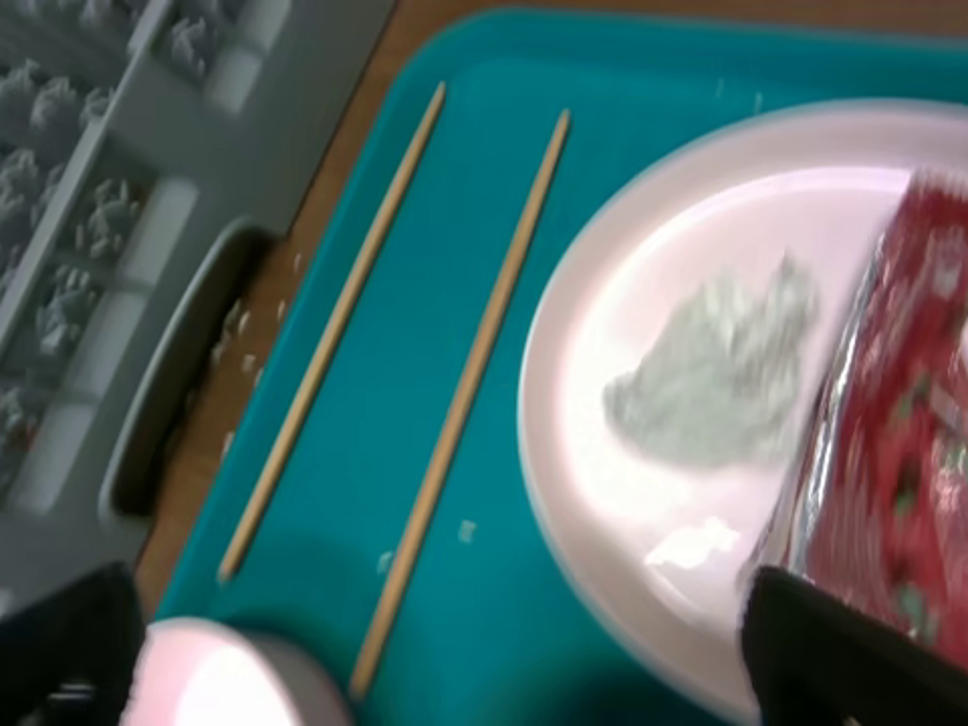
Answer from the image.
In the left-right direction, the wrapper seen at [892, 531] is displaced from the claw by 12 centimeters right.
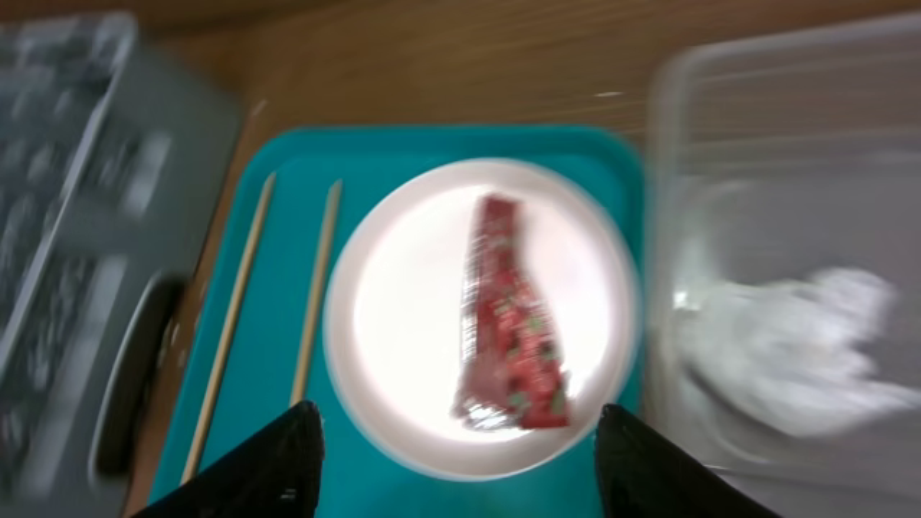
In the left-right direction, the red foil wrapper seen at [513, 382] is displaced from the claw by 3 centimeters right.
